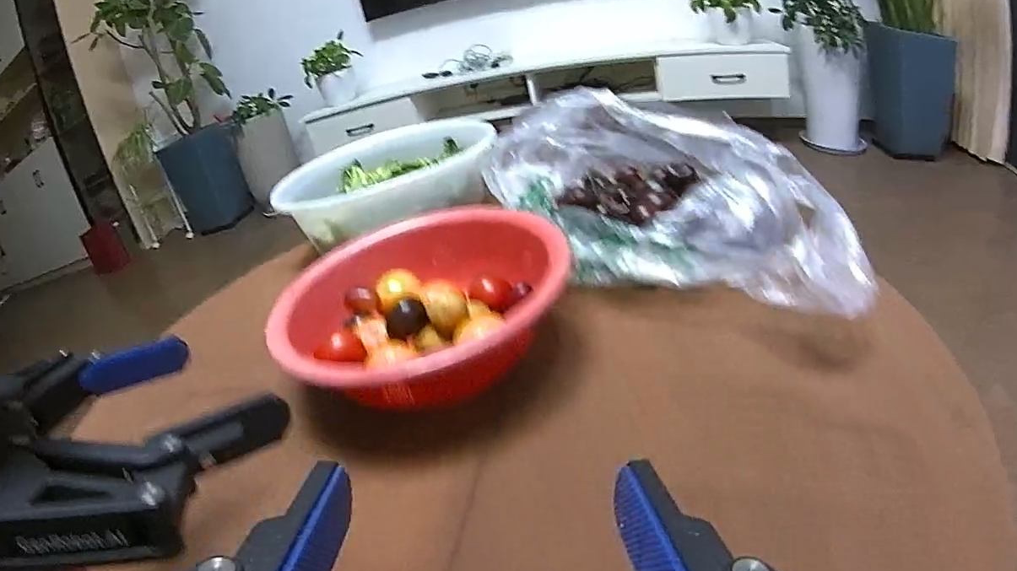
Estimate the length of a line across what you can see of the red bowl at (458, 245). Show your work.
True size ≈ 17.2 cm
Edge pixels: (277, 362), (569, 265)
Size in the image = √((569 − 277)² + (362 − 265)²) = 308 px
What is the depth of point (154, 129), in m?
2.326
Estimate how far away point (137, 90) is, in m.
2.329
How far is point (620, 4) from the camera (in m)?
1.822
